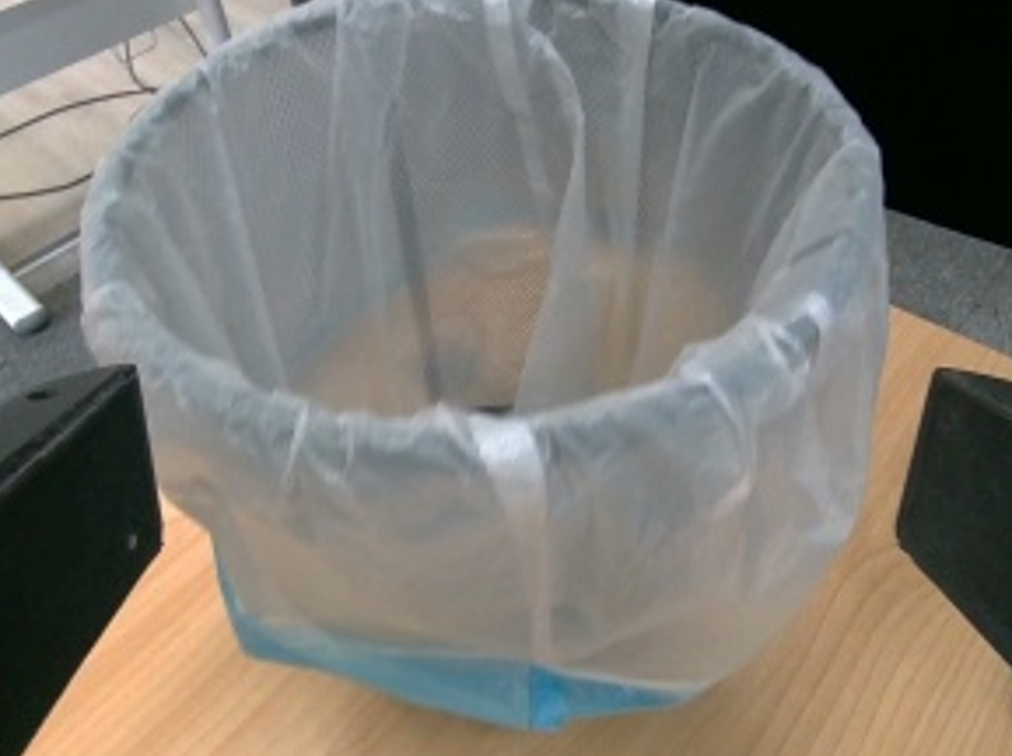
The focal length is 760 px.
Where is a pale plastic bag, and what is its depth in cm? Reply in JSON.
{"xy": [488, 257], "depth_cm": 38.9}
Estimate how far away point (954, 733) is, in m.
0.37
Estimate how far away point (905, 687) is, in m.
0.39
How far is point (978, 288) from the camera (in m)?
1.36
